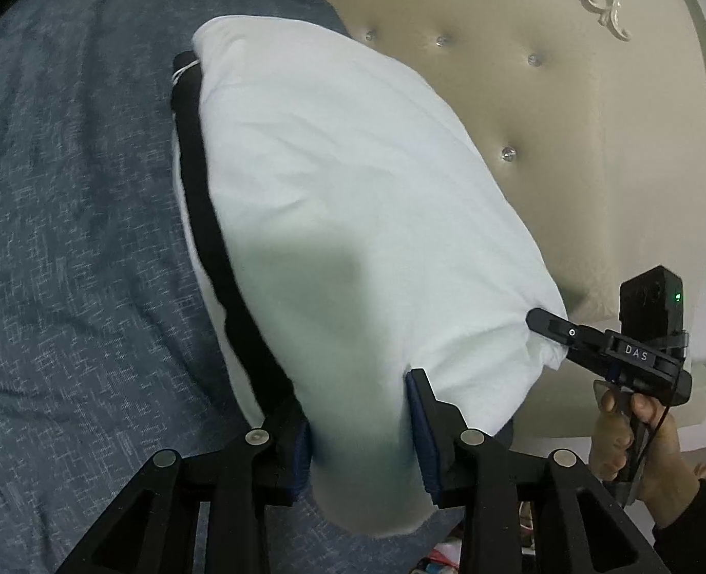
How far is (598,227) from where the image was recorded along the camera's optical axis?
0.945 feet

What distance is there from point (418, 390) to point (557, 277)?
353mm

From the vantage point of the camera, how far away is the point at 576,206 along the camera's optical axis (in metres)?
0.300

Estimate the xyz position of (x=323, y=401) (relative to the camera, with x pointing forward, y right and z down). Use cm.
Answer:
(9.5, -1.0, 3.7)

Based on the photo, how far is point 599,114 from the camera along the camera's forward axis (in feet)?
0.775

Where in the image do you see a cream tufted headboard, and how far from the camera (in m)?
(540, 112), 0.286 m

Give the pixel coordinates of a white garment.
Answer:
[350,200]

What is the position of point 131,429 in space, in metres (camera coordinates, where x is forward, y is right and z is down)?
(0.184, -0.178, 0.113)

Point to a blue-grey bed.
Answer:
(53, 225)

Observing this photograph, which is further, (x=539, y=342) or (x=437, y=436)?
(x=539, y=342)

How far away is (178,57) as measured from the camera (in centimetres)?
21.0

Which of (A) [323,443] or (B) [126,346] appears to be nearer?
(A) [323,443]

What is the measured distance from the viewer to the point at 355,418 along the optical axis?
0.305 feet

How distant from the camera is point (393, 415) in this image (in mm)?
96

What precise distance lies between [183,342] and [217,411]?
0.212 feet

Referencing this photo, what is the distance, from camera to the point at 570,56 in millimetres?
226

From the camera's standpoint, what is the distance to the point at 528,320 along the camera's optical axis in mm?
206

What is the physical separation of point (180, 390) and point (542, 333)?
11.36 inches

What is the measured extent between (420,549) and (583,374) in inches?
13.58

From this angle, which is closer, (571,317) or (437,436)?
(437,436)
